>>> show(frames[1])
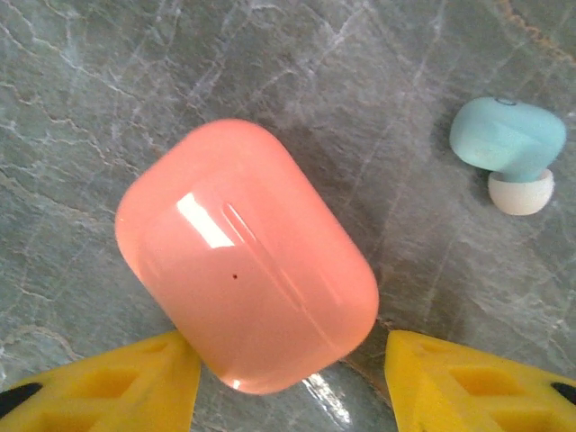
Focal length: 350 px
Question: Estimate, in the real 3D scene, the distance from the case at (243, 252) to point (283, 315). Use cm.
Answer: 1.6 centimetres.

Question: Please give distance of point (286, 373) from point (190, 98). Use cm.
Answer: 7.0 centimetres.

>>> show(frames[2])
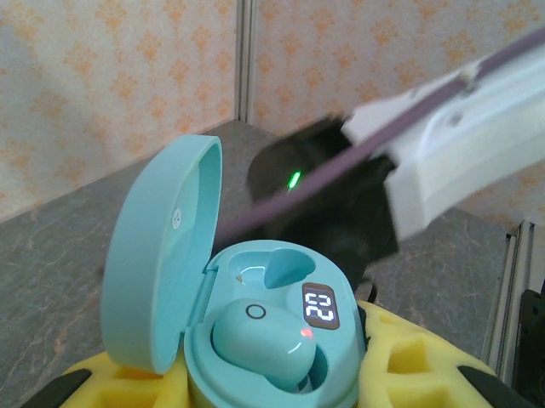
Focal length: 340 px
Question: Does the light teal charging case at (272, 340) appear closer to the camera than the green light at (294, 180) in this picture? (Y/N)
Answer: Y.

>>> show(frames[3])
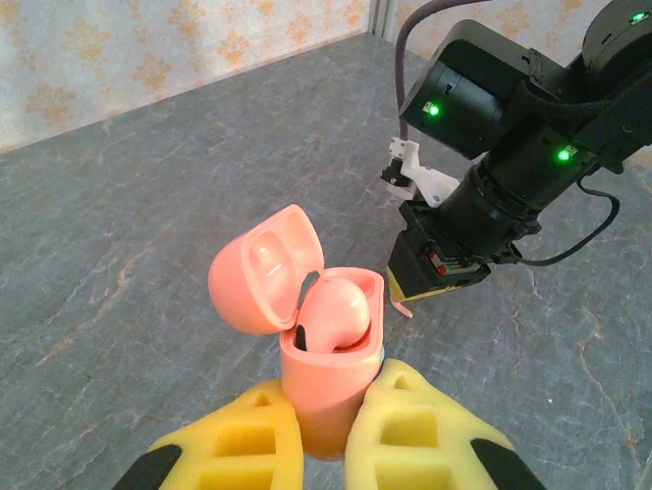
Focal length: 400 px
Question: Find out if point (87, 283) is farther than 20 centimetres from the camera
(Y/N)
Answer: Y.

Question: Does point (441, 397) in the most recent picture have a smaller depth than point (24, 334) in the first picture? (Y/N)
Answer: Y.

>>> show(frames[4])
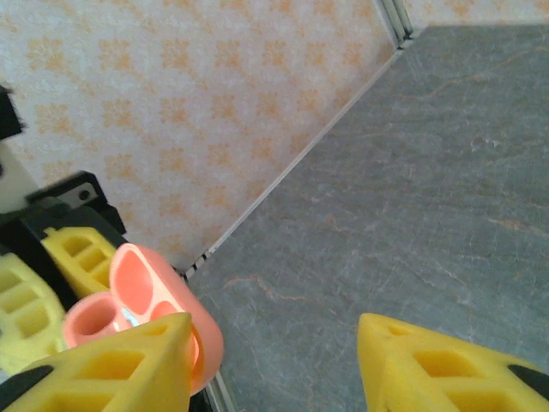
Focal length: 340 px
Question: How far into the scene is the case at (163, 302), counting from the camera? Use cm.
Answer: 10.3 centimetres.

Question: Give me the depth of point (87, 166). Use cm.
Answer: 58.4 centimetres.

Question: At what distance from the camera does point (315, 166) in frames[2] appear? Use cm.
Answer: 16.8 centimetres.

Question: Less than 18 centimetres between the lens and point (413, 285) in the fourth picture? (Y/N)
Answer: N.

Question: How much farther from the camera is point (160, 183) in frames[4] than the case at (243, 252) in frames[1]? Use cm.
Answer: 58.4 centimetres.

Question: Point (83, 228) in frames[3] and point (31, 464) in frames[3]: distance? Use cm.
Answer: 23.5 centimetres.

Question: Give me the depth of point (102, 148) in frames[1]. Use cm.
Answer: 9.3 centimetres.

